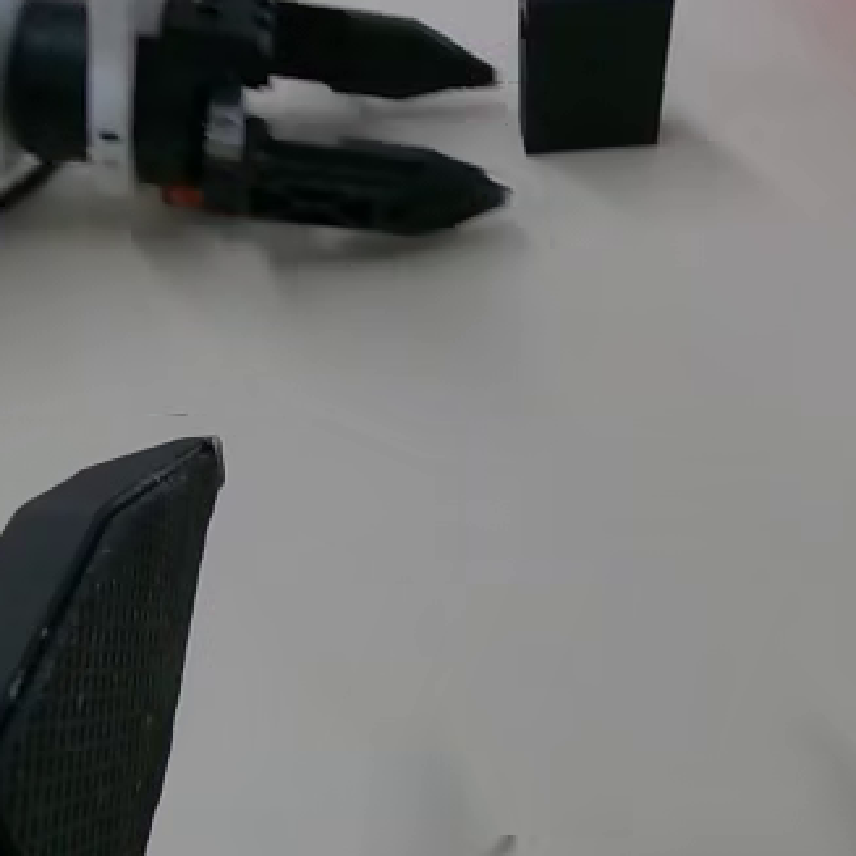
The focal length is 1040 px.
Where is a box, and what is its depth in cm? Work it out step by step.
Position in the image: (595, 58)
Edge pixels: (519, 57), (666, 57)
Size in pixels = 666 - 519 = 147 px
Physical size ≈ 4.6 cm
Distance = focal length · physical size / size in pixels = 1040 · 4.6 / 147 = 32.5 cm
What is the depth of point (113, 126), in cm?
28.6
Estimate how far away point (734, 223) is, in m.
0.324
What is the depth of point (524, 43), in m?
0.315
